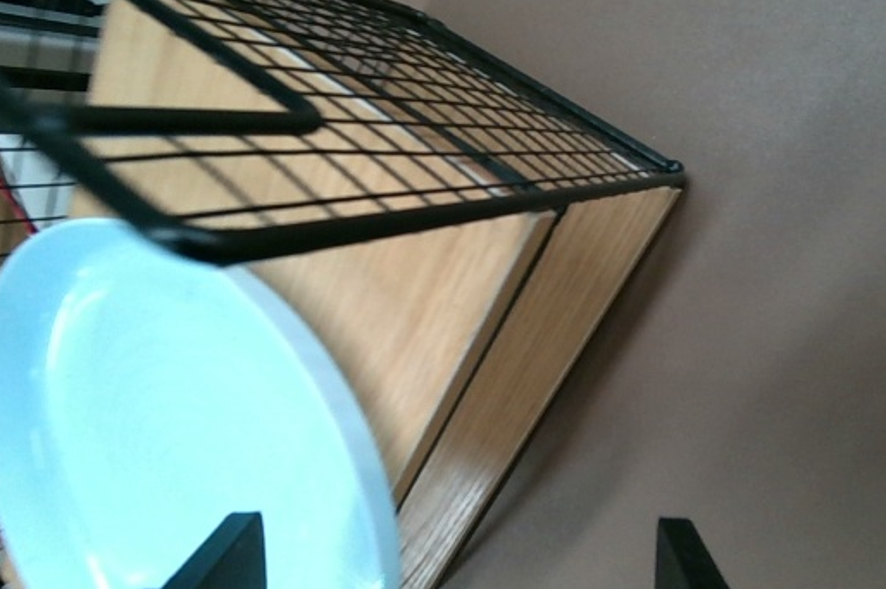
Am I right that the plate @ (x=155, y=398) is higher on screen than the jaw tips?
Yes.
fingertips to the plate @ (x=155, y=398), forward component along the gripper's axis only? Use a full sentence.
Looking down the gripper's axis, the fingertips are behind the plate @ (x=155, y=398) by 2.3 inches.
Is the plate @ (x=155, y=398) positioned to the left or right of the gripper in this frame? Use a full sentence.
The side of the gripper that the plate @ (x=155, y=398) is on is the left.
